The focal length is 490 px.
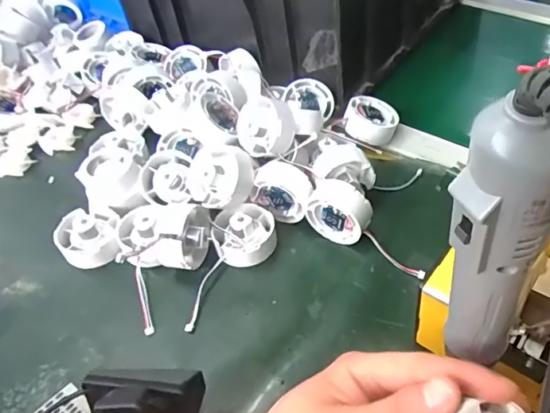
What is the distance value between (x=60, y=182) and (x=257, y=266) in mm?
266

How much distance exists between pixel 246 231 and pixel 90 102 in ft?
1.010

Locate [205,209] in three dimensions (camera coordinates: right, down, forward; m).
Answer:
(-0.059, 0.003, 0.442)

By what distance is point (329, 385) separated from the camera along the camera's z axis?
23.8cm

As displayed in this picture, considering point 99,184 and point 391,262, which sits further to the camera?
point 99,184

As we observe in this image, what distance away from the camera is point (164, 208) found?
45.2 cm

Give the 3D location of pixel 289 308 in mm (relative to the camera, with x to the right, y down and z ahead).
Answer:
(12, 81, 389)

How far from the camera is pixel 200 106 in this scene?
0.470 metres

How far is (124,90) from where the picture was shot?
1.828 feet

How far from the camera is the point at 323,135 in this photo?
492 millimetres

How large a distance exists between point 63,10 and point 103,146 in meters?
0.360

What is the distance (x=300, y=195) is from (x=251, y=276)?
0.268 feet

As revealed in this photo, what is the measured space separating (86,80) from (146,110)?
0.140 meters

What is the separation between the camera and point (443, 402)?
0.657 ft

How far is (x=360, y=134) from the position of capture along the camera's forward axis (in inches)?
19.68

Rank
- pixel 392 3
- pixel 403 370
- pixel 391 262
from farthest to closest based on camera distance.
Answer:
pixel 392 3
pixel 391 262
pixel 403 370

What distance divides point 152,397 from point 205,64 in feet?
1.350

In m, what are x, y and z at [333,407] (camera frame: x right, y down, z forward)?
(0.028, 0.093, 0.225)

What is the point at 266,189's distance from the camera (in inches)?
17.17

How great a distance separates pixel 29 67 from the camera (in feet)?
2.119

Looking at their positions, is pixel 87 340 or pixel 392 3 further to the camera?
pixel 392 3

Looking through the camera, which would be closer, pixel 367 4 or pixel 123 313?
pixel 123 313

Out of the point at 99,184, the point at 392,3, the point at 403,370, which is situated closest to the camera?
the point at 403,370
